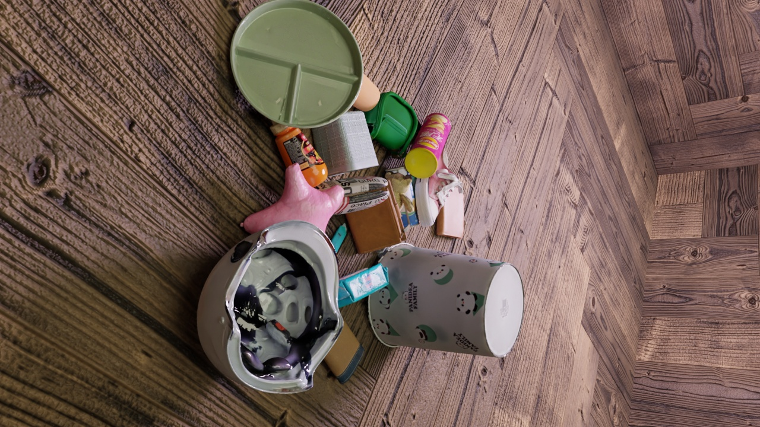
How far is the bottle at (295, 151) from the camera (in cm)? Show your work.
Opposite edges: (276, 123), (319, 184)
Real span parallel to the image plane ≈ 13.2 cm
Apparent span = √((319 − 276)² + (184 − 123)²) = 75 px
Focal length ≈ 540 px
Depth = focal length × real span ÷ apparent span = 540 × 13.2 ÷ 75 = 95.0 cm
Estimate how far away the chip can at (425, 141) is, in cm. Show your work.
Opposite edges: (445, 115), (414, 176)
Real span parallel to the image plane ≈ 15.7 cm
Apparent span = √((445 − 414)² + (176 − 115)²) = 68 px
Depth = focal length × real span ÷ apparent span = 540 × 15.7 ÷ 68 = 124.7 cm
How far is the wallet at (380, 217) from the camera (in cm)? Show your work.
Opposite edges: (387, 186), (405, 241)
Real span parallel to the image plane ≈ 11.6 cm
Apparent span = √((405 − 387)² + (241 − 186)²) = 58 px
Depth = focal length × real span ÷ apparent span = 540 × 11.6 ÷ 58 = 108.0 cm
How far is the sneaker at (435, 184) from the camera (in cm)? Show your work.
Opposite edges: (444, 150), (422, 225)
Real span parallel to the image plane ≈ 18.2 cm
Apparent span = √((444 − 422)² + (225 − 150)²) = 78 px
Depth = focal length × real span ÷ apparent span = 540 × 18.2 ÷ 78 = 126.0 cm
